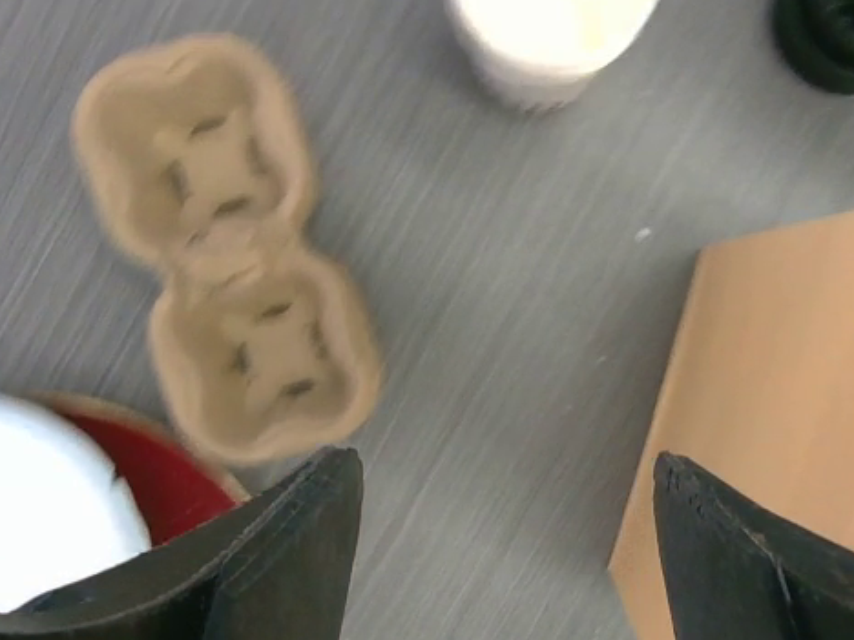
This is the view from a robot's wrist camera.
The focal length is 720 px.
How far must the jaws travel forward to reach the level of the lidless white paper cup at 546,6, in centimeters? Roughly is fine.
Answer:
23
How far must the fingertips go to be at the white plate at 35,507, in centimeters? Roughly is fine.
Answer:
38
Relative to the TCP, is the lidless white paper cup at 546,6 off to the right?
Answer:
Yep.
